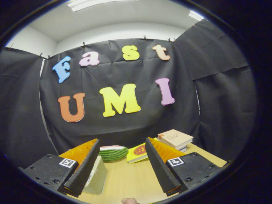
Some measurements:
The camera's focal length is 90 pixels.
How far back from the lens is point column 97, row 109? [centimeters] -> 71.8 centimeters
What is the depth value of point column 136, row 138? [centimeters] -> 76.7 centimeters
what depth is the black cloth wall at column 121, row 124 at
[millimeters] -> 744 millimeters
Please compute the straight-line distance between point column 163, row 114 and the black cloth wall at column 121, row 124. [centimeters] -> 39.9 centimeters
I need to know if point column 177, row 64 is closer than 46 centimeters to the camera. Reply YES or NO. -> NO
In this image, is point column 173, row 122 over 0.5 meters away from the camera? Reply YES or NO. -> YES
